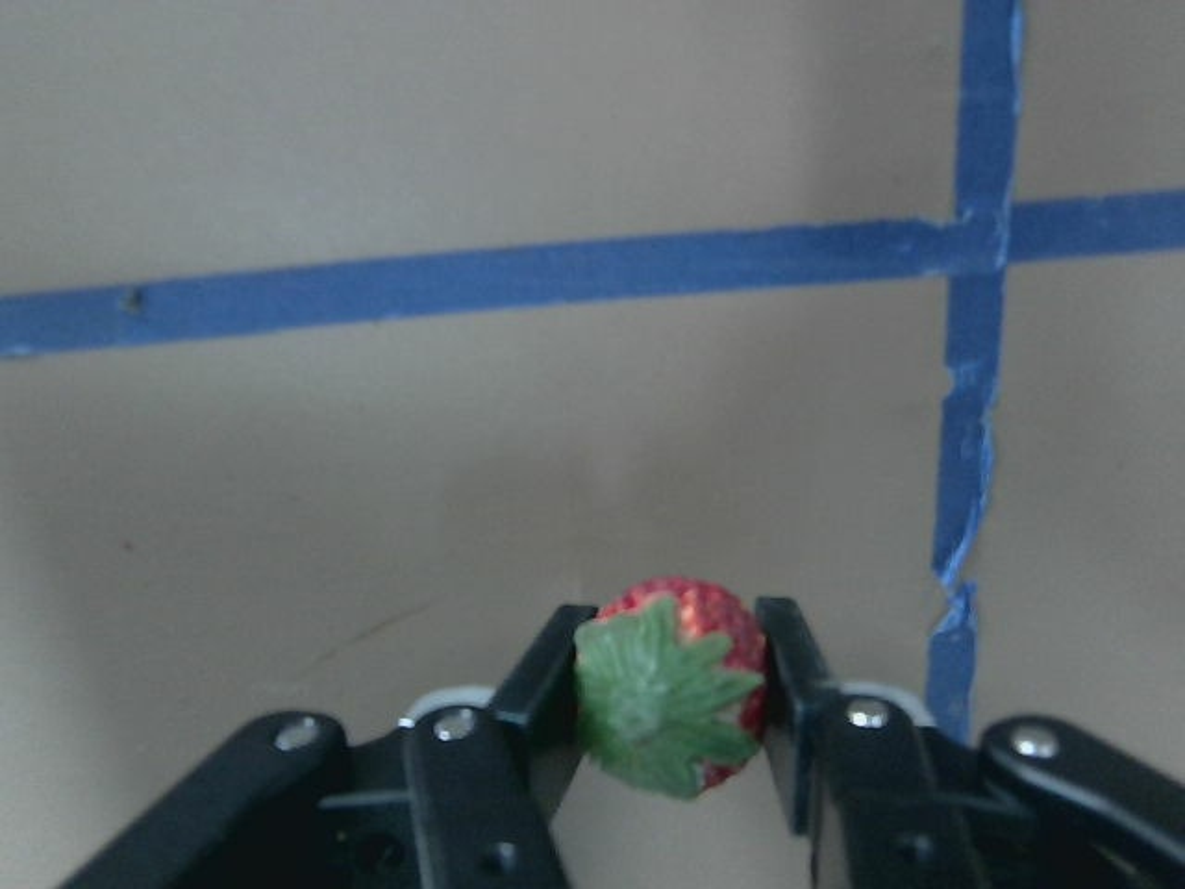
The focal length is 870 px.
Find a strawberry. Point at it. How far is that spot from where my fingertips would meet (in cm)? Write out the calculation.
Where the fingertips would meet: at (669, 652), depth ~ 15.9 cm
Strawberry: at (673, 656), depth ~ 12.8 cm
Forward = object depth - fingertip depth = 12.8 - 15.9 = -3.1 cm
Right of the fingertips ~ -0.2 cm
Down from the fingertips ~ -0.7 cm
Total distance = sqrt(forward**2 + right**2 + down**2) = sqrt((-3.1)**2 + (-0.2)**2 + (-0.7)**2) = 3.2 cm
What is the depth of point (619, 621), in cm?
13.5
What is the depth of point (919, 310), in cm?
14.6
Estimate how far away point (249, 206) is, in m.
0.14
